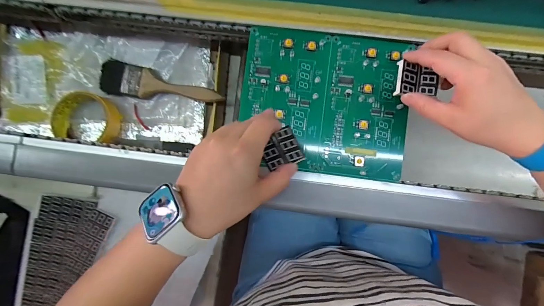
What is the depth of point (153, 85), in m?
0.383
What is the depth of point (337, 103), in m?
0.316
